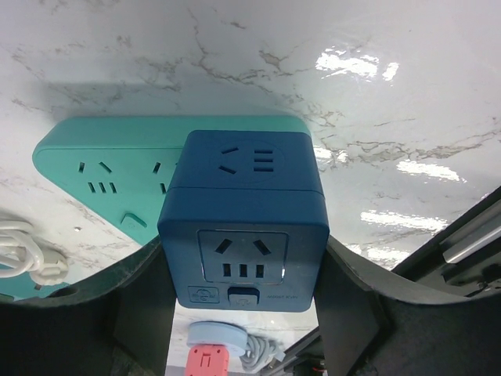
Q1. Quick check: is the end effector to the left of the teal power strip?
A1. no

Q2. The blue cube socket: which way does the teal power strip have to move to get there, right or left?
A2. right

Q3. Suppose the teal power strip doesn't move. Would the blue cube socket have to travel farther from the camera or closer to the camera to reach it?
A3. farther

Q4. In image coordinates, must the blue cube socket move up or down to reach the teal power strip?
A4. up

